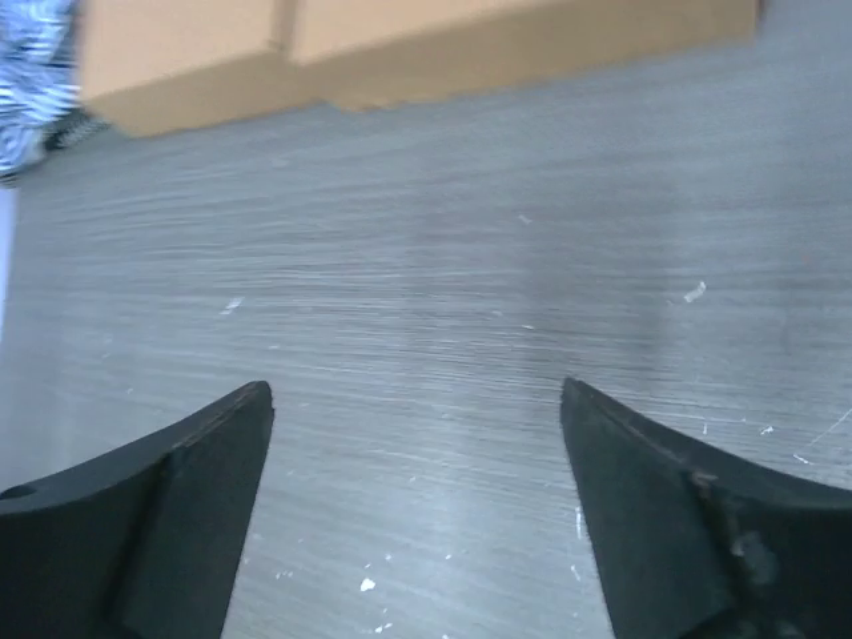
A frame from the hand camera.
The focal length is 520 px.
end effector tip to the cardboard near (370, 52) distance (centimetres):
24
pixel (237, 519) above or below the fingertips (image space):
below
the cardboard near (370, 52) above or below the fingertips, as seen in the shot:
above
